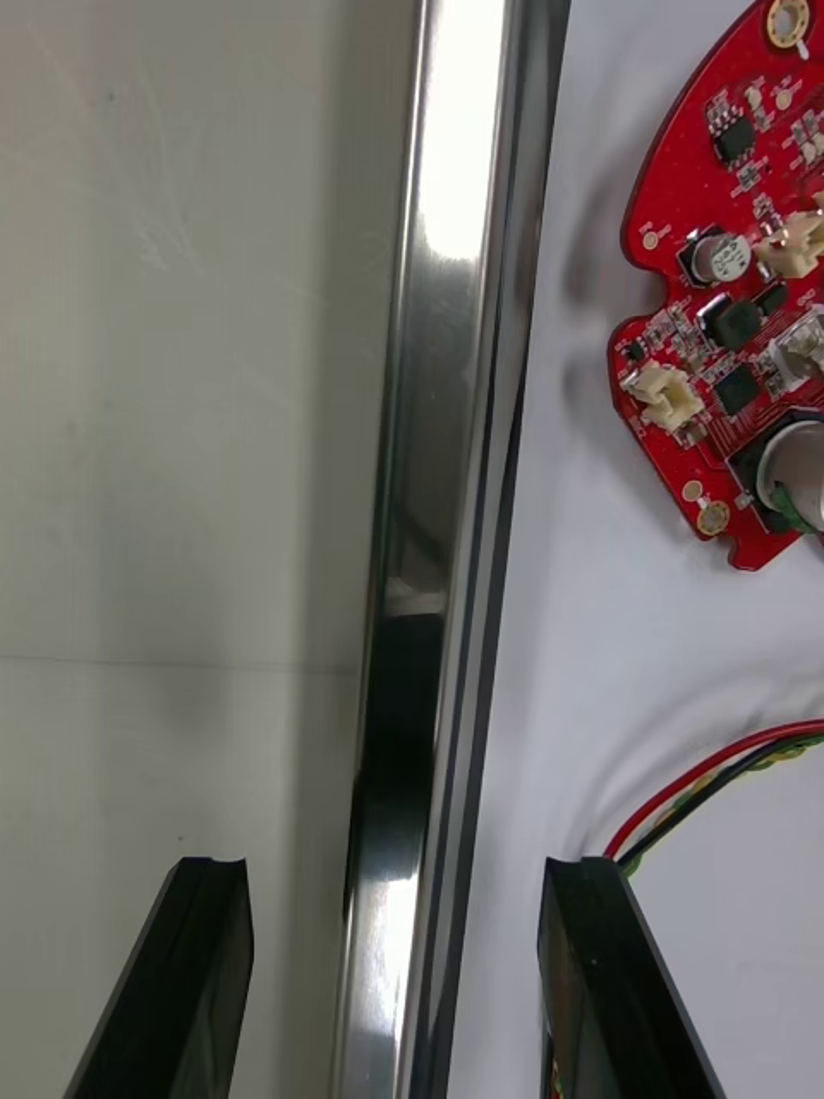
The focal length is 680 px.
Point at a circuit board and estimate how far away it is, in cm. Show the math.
Location: (730, 203)
Endpoints: (716, 45), (716, 536)
Size in the image = 536 - 45 = 491 px
Actual size ≈ 6.9 cm
Depth = focal length × actual size / size in the image = 680 × 6.9 / 491 = 9.6 cm
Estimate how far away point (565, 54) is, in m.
0.098
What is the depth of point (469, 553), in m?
0.087
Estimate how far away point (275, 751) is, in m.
0.123
